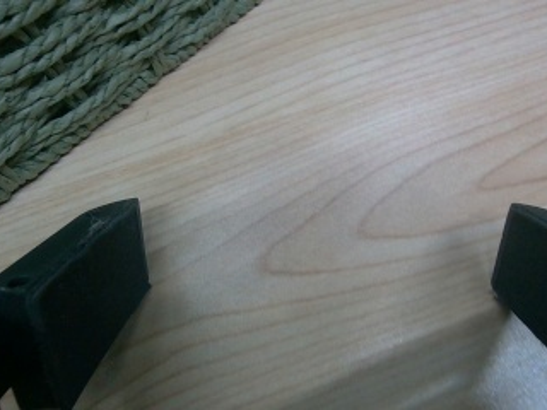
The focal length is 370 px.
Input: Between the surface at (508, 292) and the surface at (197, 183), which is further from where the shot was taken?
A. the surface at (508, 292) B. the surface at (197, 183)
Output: B.
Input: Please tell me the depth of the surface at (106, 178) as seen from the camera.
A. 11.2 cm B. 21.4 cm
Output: A.
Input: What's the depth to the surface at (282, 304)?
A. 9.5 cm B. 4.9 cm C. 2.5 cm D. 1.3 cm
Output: A.
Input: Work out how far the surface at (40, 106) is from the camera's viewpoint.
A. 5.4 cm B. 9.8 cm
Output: B.
